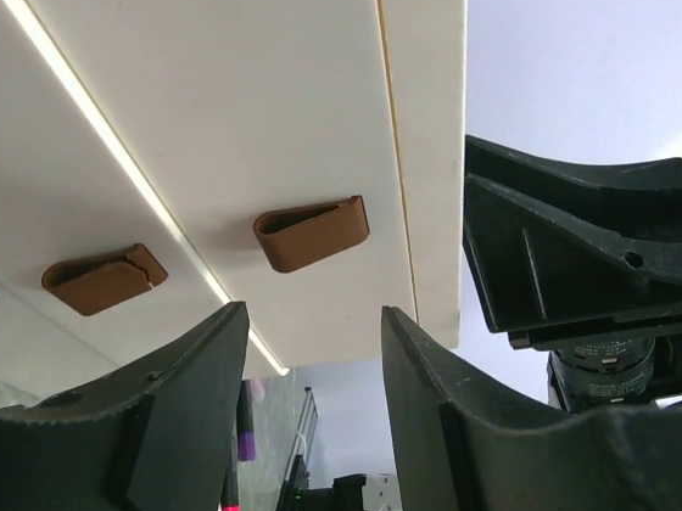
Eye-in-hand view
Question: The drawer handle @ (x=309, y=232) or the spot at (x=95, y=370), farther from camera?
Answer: spot at (x=95, y=370)

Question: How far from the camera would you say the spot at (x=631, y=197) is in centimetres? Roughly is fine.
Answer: 21

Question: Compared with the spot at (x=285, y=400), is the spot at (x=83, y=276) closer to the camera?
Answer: yes

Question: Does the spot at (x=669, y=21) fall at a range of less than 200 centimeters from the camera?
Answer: yes

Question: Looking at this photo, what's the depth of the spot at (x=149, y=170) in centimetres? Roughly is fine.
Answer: 14

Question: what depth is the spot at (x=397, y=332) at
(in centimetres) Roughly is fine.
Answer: 12

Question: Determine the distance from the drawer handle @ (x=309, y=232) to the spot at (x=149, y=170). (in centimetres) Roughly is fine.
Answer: 5

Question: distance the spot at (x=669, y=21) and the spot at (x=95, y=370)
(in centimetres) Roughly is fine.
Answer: 94

